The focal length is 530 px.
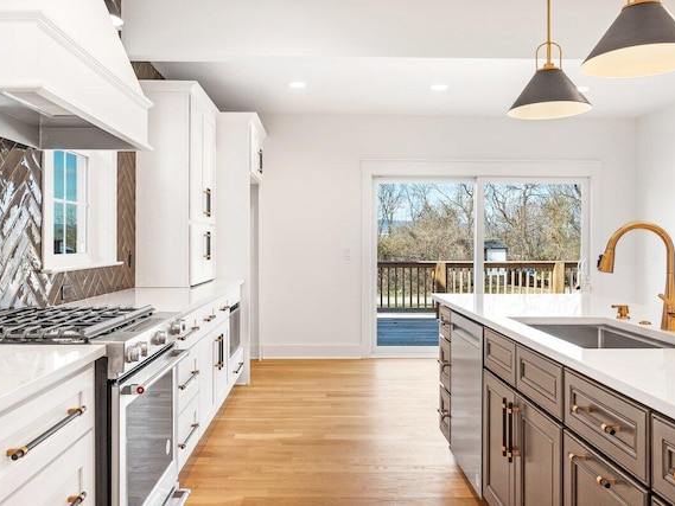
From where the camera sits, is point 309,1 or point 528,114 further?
point 309,1

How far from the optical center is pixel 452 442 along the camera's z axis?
110 inches

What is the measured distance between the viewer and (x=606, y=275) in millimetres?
5732

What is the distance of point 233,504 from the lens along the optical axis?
2.44m

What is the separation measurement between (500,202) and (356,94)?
2.08 m

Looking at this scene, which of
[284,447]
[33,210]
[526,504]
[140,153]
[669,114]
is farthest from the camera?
[669,114]

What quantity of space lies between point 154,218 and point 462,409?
2.42 meters

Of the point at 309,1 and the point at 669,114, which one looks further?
the point at 669,114

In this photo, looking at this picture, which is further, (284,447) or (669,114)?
(669,114)

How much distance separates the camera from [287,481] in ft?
8.81

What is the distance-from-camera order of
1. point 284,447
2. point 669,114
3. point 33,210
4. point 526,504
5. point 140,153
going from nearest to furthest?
point 526,504
point 33,210
point 284,447
point 140,153
point 669,114

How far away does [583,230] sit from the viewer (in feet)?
19.0

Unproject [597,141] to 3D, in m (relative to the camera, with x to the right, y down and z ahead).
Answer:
(2.78, -1.19, 5.66)

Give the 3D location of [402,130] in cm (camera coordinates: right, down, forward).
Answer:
(69, -128, 554)

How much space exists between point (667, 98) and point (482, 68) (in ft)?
7.02

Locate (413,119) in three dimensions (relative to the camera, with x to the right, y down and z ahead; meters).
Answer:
(0.80, -1.41, 5.54)

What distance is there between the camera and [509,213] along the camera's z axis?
5754mm

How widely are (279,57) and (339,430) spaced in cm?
240

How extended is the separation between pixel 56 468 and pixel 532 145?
5398 mm

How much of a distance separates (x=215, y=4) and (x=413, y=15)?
4.07 ft

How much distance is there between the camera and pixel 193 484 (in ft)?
8.65

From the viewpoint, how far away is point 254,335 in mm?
5454

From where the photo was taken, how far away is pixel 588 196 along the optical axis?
227 inches
